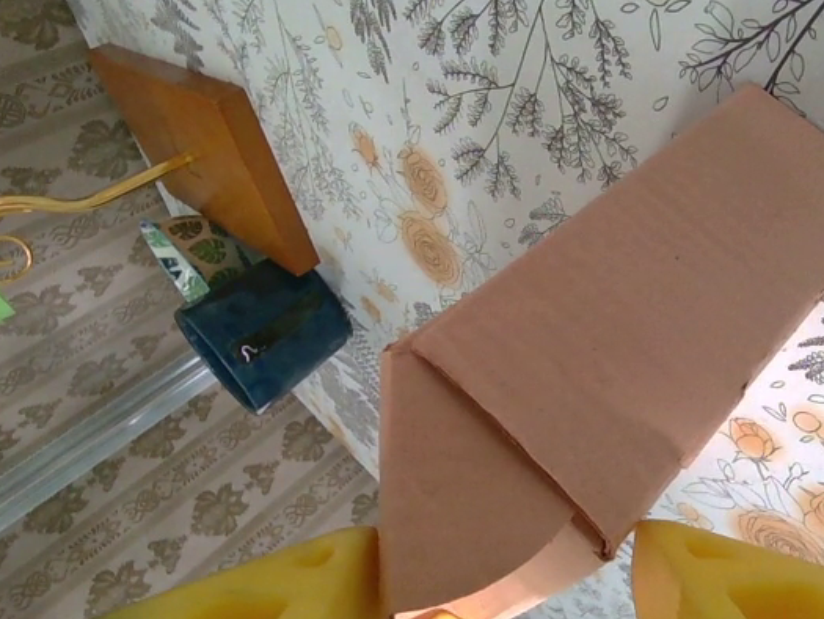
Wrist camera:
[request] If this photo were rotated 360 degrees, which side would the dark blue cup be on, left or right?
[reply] left
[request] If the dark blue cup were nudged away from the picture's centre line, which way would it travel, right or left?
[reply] left
